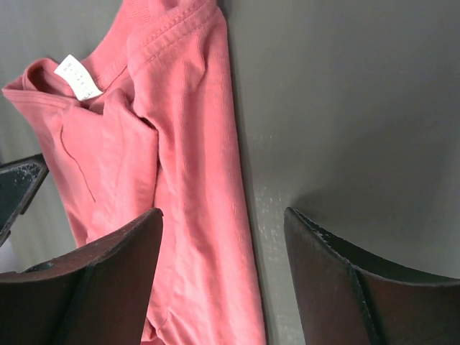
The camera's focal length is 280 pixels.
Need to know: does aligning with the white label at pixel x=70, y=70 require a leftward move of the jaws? yes
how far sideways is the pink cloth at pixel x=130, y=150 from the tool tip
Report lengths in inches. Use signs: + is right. -2.5
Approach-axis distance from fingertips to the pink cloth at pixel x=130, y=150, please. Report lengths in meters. 0.053
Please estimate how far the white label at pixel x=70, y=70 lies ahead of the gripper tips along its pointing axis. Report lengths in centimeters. 12.2
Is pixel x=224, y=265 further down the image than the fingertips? yes
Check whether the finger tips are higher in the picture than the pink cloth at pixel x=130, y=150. no
